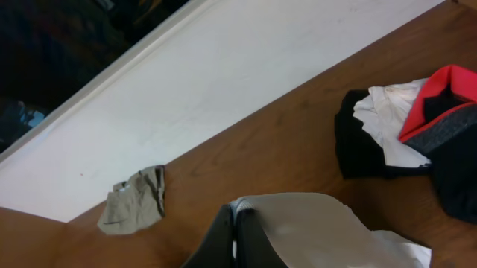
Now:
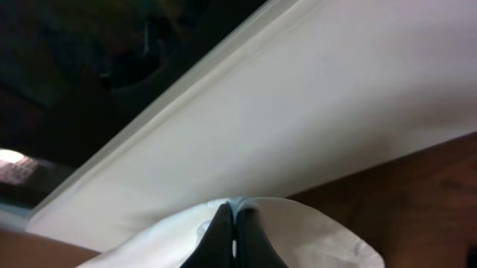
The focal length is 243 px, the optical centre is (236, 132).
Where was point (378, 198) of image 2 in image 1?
[292, 107]
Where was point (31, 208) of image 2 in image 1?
out of view
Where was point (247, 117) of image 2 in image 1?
[210, 49]
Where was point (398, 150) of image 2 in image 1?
[301, 77]
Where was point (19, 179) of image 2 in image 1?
out of view
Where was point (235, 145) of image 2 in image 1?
[200, 74]
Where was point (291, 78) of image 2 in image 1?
[239, 20]
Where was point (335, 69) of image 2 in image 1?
[264, 15]
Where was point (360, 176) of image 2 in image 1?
[281, 98]
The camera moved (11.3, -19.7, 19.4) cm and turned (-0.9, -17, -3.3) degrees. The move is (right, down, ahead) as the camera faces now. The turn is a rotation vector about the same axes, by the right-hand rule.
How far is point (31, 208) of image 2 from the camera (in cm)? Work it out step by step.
Same point in image 1: out of view, so can't triangulate
Estimated depth ≈ 86.2 cm
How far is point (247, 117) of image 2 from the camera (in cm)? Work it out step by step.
Same point in image 1: (210, 49)
Lens distortion: small
Corrected for the turn = (210, 49) rotated by (0.9, 17, 3.3) degrees = (288, 44)
Parallax in y = 44 - 117 = -73 px
Pixels from centre = 44 - 132 = -88 px
Depth = (focal length * move down - pixels from centre * move ahead) / parallax = (243 * (-19.7) - (-88) * 19.4) / (-73) = (-4787.1 - (-1707.2)) / (-73) = -3079.9 / (-73) = 42.2 cm
